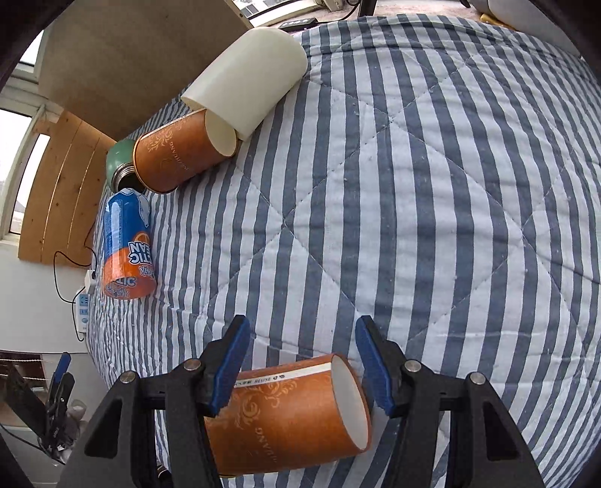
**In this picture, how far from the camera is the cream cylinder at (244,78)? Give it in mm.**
About 129 mm

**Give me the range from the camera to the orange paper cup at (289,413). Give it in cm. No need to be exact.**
About 8 cm

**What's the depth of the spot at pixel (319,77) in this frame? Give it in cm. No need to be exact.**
About 16 cm

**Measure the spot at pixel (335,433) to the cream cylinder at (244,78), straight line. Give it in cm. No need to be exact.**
About 22 cm

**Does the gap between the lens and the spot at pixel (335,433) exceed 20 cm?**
No

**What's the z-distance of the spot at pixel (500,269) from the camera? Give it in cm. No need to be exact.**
About 9 cm

